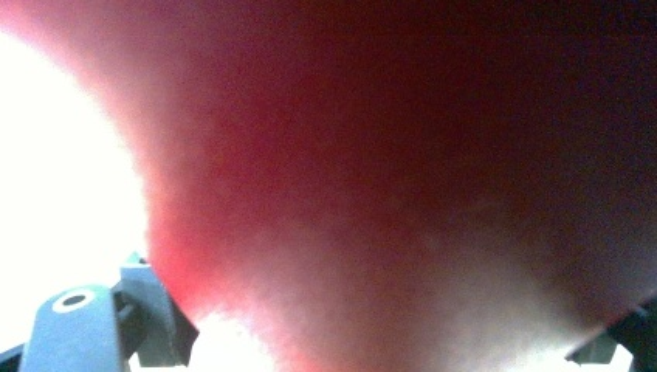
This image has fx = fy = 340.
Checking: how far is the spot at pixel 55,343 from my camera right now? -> Looks like 5.7cm.
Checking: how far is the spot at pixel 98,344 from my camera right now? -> Looks like 5.7cm.
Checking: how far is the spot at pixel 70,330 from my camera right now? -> Looks like 6.0cm.
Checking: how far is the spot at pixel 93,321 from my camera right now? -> Looks like 6.3cm.
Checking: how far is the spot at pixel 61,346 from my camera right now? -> Looks like 5.7cm.
